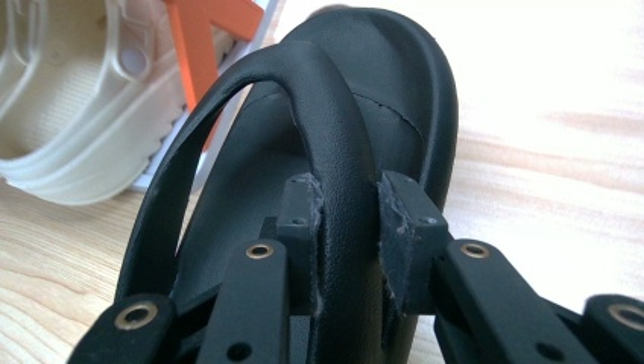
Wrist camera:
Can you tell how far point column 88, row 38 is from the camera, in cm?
25.1
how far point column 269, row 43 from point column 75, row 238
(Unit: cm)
21.4
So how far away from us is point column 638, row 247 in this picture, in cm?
15.9
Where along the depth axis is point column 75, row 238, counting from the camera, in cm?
23.5
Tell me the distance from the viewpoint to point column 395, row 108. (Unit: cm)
15.8
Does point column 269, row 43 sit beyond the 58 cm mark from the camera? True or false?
False.
